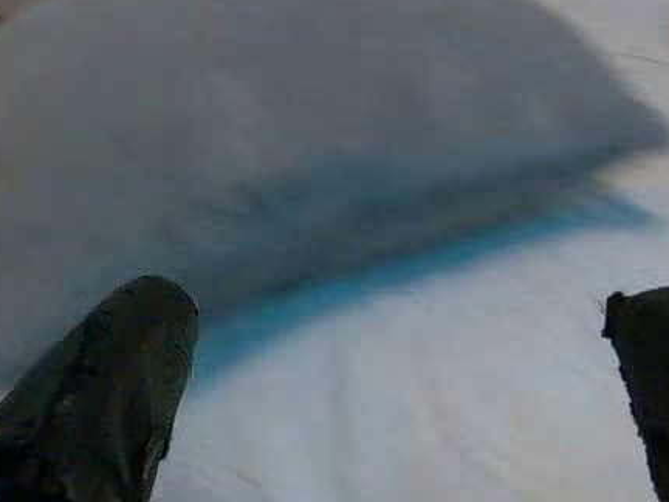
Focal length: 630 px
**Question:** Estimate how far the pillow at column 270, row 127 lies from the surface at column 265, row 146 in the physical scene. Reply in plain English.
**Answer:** About 0.010 metres, straight-line.

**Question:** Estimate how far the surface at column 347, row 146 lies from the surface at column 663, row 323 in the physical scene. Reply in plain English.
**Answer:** About 0.222 metres, straight-line.

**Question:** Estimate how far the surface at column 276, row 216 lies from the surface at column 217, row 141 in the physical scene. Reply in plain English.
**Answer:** About 0.041 metres, straight-line.

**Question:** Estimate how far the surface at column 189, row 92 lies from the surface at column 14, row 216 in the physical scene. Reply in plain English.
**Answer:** About 0.094 metres, straight-line.

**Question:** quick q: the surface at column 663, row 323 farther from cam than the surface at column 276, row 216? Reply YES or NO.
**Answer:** NO

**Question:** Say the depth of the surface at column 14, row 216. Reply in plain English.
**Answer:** The camera is 0.276 metres from the surface at column 14, row 216.

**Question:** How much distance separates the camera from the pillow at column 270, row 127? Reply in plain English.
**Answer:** That's 0.290 metres.

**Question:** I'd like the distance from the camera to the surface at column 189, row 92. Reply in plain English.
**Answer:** I'd say 0.299 metres.

